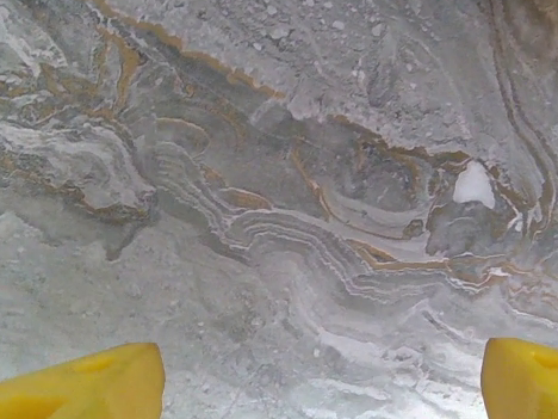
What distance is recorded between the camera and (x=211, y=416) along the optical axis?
0.486 feet

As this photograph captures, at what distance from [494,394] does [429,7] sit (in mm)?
143

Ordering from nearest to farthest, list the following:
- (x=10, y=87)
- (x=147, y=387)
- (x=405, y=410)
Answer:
(x=147, y=387) < (x=10, y=87) < (x=405, y=410)

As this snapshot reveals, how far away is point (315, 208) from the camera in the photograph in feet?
0.519

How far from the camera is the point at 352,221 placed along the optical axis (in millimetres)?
163

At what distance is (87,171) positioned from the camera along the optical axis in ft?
0.441

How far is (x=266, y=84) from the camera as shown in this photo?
15.1cm

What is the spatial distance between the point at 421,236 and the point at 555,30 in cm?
11.6

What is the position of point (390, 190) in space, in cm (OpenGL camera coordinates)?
(4.1, 0.7, -16.8)

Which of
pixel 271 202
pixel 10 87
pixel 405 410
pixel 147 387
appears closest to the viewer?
pixel 147 387

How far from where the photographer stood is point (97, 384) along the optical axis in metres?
0.075

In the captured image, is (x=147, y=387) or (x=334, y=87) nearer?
(x=147, y=387)

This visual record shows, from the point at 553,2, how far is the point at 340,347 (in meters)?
0.175

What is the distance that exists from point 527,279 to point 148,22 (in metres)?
0.176

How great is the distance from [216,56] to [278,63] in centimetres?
2.0

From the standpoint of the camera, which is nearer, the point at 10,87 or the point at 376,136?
the point at 10,87

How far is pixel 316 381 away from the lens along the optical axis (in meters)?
0.160

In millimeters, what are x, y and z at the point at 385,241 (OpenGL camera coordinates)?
(39, -12, -168)

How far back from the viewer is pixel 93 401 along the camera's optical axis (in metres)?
0.071

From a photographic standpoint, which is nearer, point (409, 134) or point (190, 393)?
point (190, 393)

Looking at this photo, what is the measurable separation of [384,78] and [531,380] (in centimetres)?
12.1

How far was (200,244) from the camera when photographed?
146 millimetres

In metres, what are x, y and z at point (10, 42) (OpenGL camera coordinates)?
(-0.071, 0.044, -0.127)
